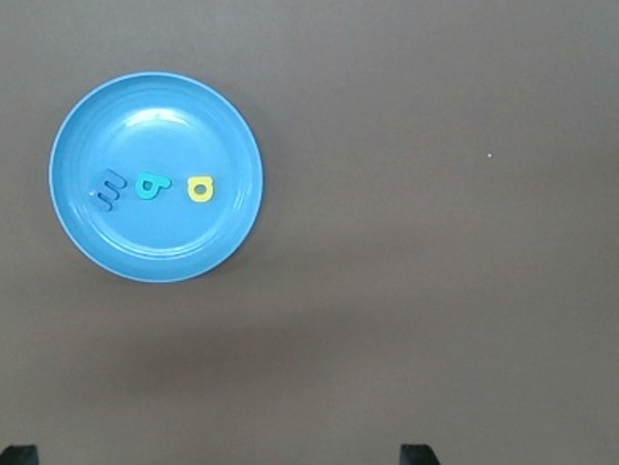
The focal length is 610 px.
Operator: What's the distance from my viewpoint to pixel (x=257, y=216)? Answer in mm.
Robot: 607 mm
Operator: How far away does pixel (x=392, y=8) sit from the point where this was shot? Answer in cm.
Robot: 59 cm
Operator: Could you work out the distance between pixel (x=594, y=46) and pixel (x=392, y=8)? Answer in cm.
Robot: 21 cm
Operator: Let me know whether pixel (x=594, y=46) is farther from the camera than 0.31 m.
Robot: Yes
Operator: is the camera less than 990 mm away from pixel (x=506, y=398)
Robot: Yes
